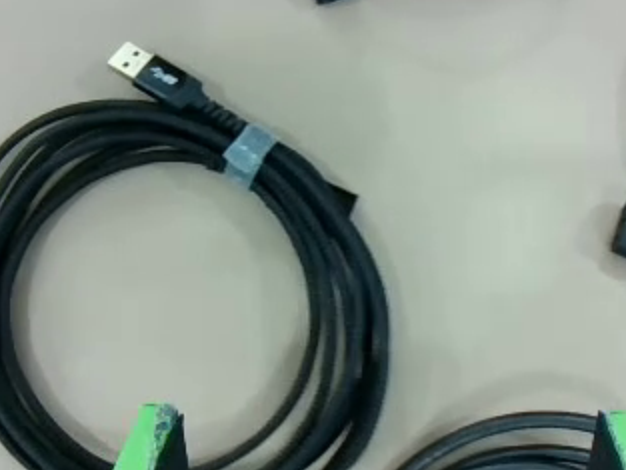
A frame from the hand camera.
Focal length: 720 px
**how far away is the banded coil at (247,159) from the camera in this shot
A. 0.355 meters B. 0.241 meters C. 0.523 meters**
B

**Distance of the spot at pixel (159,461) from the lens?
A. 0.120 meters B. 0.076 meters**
A

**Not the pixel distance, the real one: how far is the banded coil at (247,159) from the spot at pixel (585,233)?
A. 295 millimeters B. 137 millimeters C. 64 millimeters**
B

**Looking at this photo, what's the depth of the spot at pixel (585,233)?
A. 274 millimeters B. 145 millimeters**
A

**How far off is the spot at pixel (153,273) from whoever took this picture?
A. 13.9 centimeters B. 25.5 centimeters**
B

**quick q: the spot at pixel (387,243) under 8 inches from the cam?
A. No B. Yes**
A

